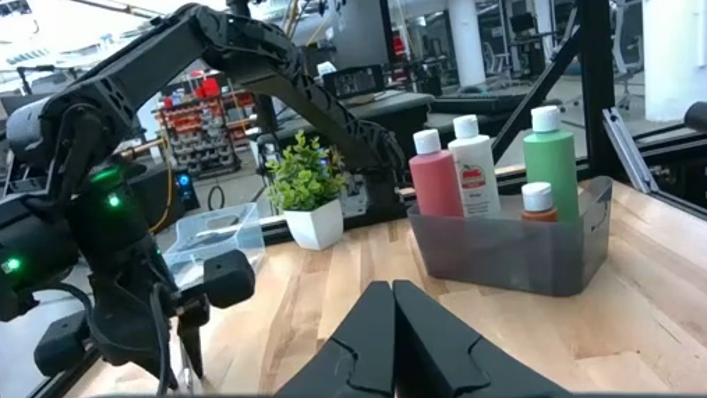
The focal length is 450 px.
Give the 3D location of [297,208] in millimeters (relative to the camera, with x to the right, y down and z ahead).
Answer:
(-86, 16, 699)

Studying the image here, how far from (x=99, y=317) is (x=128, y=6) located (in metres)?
4.624

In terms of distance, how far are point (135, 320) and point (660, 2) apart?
13.059 feet

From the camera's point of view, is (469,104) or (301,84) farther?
(469,104)

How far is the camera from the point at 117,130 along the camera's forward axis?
36.7cm

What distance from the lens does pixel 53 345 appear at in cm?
36.8

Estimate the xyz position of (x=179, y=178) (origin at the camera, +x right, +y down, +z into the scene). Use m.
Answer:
(-1.624, -0.192, 4.194)

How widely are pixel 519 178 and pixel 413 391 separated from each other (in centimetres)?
75.7

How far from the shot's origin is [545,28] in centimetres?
414.9

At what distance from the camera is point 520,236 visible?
436 millimetres

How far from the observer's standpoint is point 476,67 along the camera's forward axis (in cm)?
419.5

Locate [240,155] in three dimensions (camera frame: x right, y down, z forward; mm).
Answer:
(-1053, -399, 4217)

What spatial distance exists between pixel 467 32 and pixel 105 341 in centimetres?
429.7

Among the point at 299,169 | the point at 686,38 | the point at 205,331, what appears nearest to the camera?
the point at 205,331

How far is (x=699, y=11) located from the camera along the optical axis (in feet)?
9.968

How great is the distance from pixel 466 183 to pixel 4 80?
511.9cm

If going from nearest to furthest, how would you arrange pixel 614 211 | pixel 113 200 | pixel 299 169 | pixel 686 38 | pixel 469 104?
pixel 113 200, pixel 614 211, pixel 299 169, pixel 469 104, pixel 686 38

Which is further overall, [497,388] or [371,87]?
[371,87]

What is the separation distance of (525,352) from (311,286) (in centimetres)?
29.4

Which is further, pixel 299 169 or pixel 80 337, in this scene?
pixel 299 169

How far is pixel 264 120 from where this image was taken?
1193 mm

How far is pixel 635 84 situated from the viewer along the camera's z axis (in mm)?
3757

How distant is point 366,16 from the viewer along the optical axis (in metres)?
1.036
